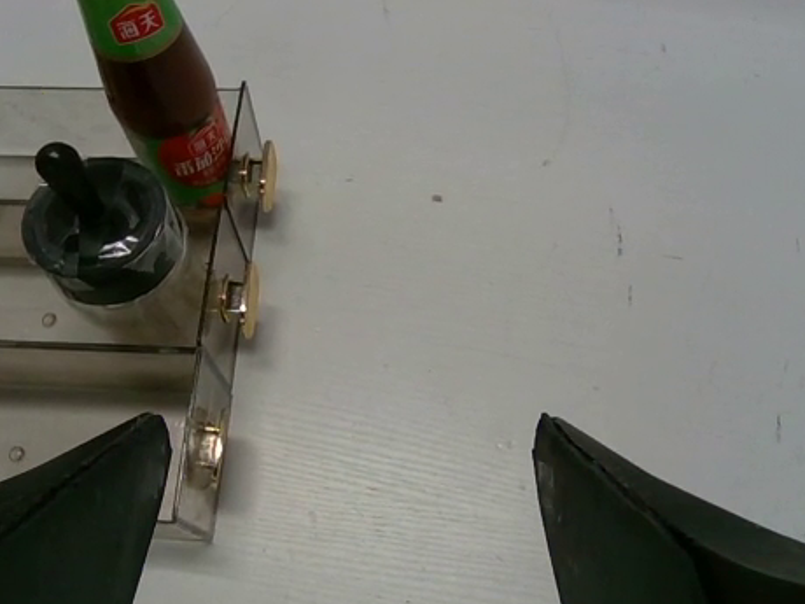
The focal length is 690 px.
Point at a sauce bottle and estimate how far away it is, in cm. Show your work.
Location: (154, 70)
Endpoints: (102, 77), (196, 44)
Apparent size = √((196 − 102)² + (77 − 44)²) = 100 px
True size ≈ 4.5 cm
Distance = focal length × true size / apparent size = 690 × 4.5 / 100 = 31.1 cm
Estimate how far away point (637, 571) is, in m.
0.09
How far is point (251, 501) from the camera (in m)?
0.35
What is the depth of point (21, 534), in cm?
9.0
